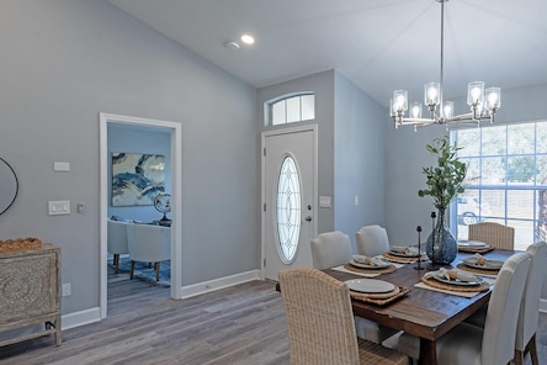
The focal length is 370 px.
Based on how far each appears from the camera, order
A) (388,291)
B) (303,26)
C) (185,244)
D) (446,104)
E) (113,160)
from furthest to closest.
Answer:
(113,160), (185,244), (303,26), (446,104), (388,291)

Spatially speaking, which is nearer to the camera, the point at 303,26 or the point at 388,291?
the point at 388,291

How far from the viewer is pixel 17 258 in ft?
10.1

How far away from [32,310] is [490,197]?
482cm

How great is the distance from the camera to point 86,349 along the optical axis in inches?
125

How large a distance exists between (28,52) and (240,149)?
2.48 meters

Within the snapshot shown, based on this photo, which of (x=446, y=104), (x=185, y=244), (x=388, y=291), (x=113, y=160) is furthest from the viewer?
(x=113, y=160)

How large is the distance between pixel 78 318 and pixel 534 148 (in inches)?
201

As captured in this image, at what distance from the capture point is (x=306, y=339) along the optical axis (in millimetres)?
1773

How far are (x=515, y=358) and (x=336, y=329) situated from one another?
1443mm

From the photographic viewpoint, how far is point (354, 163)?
468cm

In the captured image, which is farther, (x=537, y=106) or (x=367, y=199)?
(x=367, y=199)

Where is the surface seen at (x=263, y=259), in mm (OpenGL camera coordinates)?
(-134, -1094, -5239)

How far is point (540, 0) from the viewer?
276 cm

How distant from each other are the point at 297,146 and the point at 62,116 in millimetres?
2575

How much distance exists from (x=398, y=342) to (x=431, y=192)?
3.66ft

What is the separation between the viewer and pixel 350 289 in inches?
80.0

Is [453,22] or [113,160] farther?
[113,160]

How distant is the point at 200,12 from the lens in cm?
385

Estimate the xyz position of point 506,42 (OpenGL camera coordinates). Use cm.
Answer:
(216, 129, -335)

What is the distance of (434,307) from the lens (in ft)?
5.99

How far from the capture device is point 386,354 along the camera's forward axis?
1889 mm

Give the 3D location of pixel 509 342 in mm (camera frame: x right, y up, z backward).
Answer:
(1301, -879, -1935)
